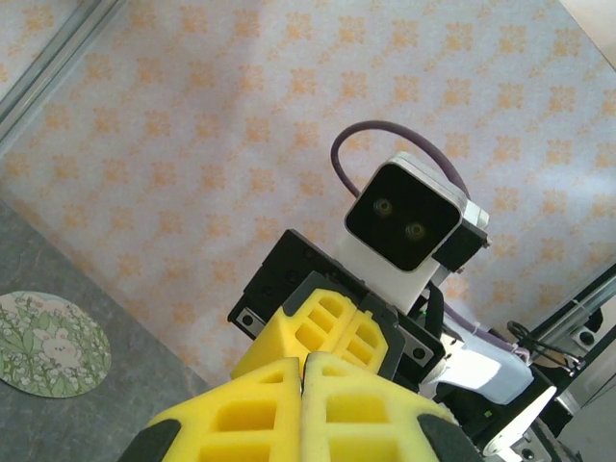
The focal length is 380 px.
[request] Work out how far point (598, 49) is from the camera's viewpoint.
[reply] 26.1 inches
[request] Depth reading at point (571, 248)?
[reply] 29.0 inches
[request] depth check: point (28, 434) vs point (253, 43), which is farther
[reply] Point (253, 43)
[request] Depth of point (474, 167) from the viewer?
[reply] 28.1 inches
